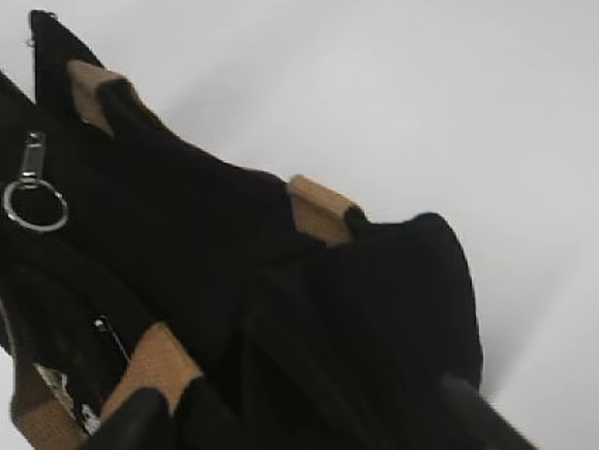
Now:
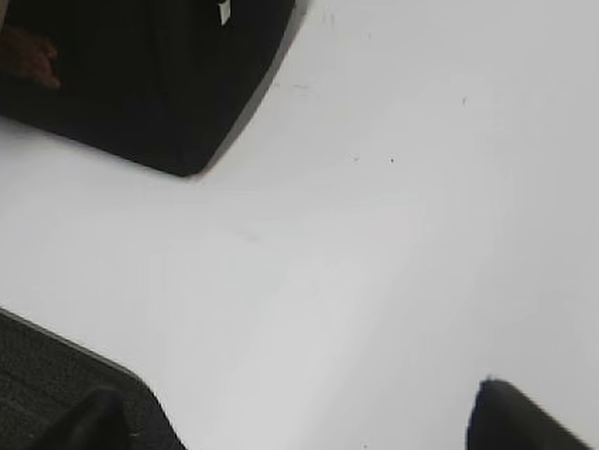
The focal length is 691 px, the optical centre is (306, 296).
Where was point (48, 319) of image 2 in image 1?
out of view
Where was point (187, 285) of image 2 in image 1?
out of view
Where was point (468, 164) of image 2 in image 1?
out of view
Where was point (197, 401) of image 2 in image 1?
out of view
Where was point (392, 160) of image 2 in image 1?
out of view
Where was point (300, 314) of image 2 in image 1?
out of view
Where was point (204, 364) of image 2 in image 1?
out of view
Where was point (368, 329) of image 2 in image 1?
out of view
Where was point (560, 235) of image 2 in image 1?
out of view
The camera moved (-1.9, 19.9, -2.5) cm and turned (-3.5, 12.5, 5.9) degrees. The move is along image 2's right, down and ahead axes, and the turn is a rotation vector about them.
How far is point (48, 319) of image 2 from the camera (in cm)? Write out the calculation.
In image 1: out of view, so can't triangulate
Depth ≈ 36.2 cm
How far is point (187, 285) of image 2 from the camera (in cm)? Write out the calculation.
In image 1: out of view, so can't triangulate
Depth ≈ 36.6 cm
